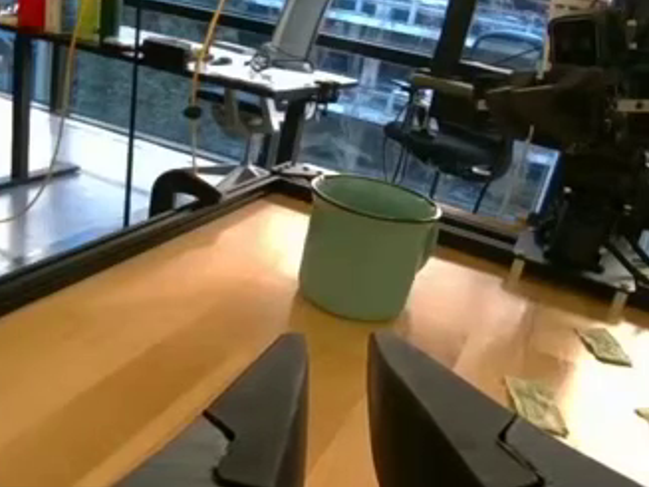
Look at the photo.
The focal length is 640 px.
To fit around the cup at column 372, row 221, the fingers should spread 0.104 metres.
